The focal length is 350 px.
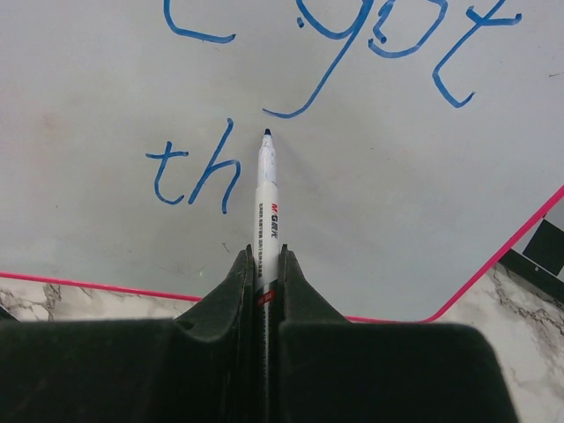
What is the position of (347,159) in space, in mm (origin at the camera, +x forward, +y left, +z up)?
(175, -32, 27)

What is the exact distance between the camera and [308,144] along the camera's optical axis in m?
0.169

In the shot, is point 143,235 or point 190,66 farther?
point 143,235

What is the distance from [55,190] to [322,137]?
151 millimetres

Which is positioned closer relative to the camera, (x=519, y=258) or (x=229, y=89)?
(x=229, y=89)

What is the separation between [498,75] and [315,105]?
80mm

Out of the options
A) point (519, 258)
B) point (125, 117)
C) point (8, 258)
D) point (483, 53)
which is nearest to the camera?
point (483, 53)

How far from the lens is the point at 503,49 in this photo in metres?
0.141

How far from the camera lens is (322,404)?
0.093 feet

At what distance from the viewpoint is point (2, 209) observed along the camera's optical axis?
0.201m

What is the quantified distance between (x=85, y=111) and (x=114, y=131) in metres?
0.015

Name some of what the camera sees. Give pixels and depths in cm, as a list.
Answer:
- marker (268, 189): 14.2 cm

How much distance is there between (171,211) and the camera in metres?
0.202

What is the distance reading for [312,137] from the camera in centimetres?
16.7

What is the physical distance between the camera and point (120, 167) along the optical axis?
182mm

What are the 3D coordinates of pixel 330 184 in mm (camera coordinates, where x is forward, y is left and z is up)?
(186, -25, 15)

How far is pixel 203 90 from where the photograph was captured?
0.152 m

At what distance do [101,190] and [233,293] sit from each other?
0.137m
